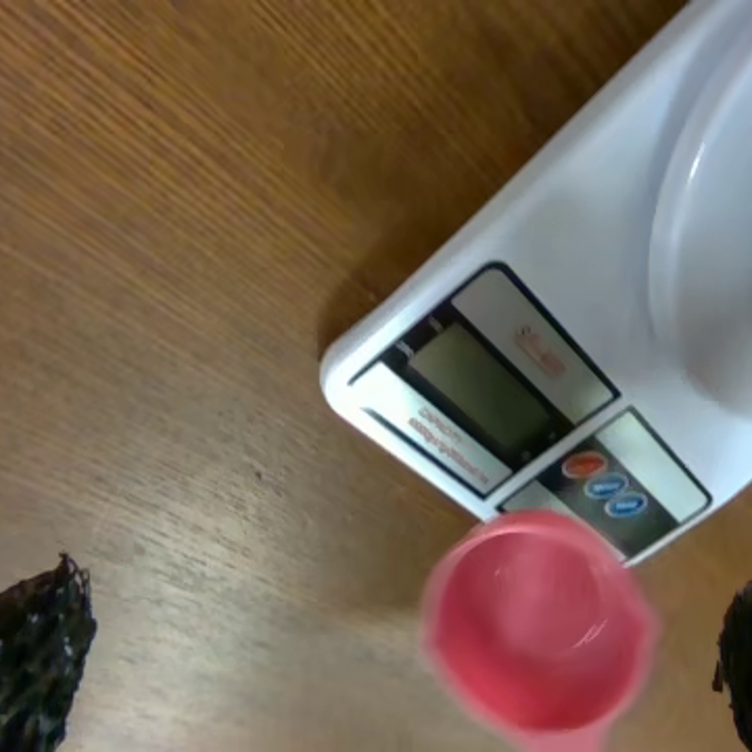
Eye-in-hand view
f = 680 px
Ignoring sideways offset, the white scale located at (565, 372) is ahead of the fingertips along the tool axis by 11 cm.
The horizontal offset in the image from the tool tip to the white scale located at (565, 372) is 4 cm to the right.
